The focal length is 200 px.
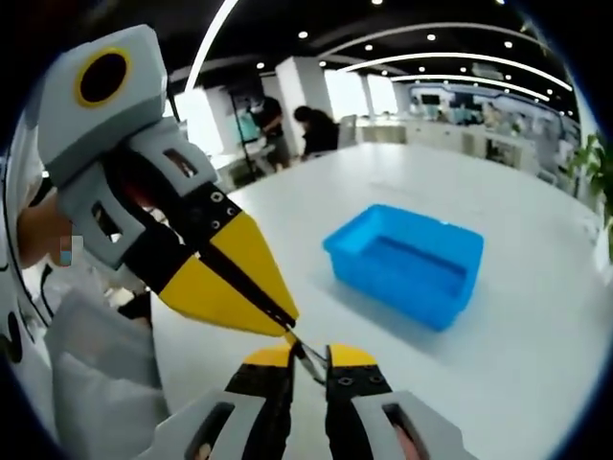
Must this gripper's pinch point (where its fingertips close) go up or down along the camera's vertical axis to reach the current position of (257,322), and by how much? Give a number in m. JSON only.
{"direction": "up", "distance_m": 0.032}

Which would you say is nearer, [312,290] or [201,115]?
[312,290]

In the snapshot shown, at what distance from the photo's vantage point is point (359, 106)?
11.766ft

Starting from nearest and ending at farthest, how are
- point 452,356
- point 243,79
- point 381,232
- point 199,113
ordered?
point 452,356 < point 381,232 < point 243,79 < point 199,113

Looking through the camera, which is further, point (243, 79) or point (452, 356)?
point (243, 79)

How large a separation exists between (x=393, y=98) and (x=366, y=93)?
0.899 m

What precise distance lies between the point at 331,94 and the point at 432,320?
4.304 meters

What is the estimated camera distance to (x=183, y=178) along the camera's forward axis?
0.247ft

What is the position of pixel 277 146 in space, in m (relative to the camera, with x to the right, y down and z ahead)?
(-0.376, -1.128, 2.162)

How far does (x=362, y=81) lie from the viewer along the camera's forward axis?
3.368 m

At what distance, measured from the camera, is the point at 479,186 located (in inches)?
15.24

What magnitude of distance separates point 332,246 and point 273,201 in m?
0.351

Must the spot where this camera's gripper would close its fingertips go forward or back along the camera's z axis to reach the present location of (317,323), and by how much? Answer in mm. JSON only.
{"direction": "forward", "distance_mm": 87}

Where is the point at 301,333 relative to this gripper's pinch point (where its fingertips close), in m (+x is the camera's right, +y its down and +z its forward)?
(-0.013, 0.037, 0.079)

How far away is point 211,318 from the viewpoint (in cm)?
6.3

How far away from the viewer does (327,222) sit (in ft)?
1.264

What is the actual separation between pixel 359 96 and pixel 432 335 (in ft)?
15.682

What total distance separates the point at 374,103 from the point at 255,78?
11.662ft

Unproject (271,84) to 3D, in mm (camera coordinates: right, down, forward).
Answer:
(-727, -3026, 2975)

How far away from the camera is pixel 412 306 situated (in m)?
0.178

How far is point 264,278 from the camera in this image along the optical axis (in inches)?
3.03

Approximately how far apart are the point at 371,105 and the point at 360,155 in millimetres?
4137

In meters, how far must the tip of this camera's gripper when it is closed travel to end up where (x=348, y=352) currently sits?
0.040

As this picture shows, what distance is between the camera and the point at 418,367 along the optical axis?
0.142 metres

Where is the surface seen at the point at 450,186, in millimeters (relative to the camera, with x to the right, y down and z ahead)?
(359, -144, 412)

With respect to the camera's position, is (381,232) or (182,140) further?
(381,232)

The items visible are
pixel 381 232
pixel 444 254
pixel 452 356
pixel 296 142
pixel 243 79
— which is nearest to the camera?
pixel 452 356
